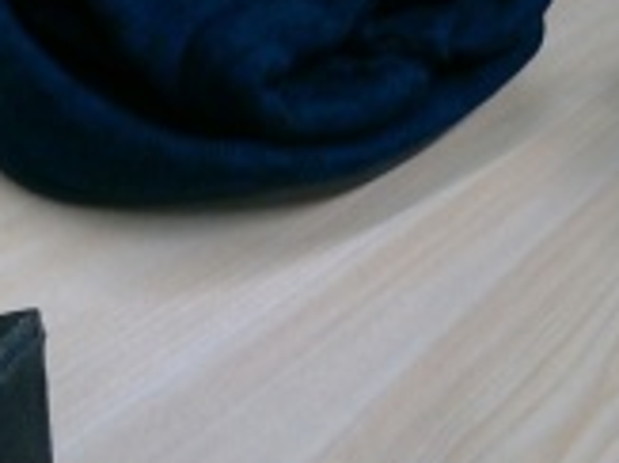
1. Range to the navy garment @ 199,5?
around 207 millimeters
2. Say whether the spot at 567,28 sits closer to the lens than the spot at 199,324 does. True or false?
false
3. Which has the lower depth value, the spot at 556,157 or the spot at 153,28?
the spot at 153,28
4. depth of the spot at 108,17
around 199 millimeters
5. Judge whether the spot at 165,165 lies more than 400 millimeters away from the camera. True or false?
false
